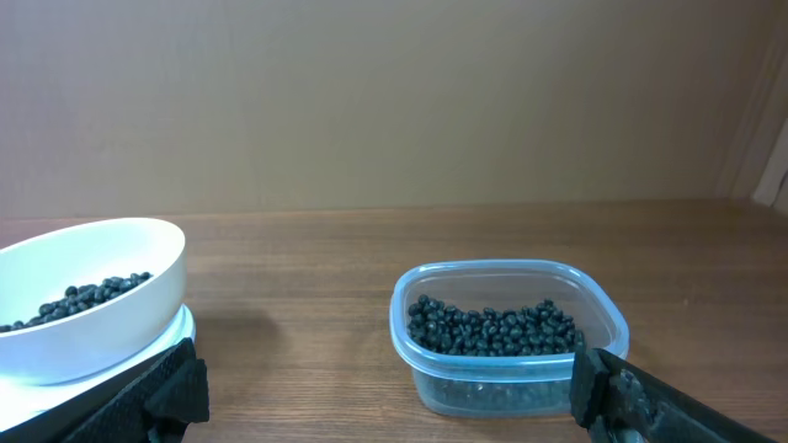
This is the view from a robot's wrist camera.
> What's the left/right, up/down, in/out move that gets the jaws onto the scale @ 28,399?
Left: 249mm, down: 153mm and forward: 123mm.
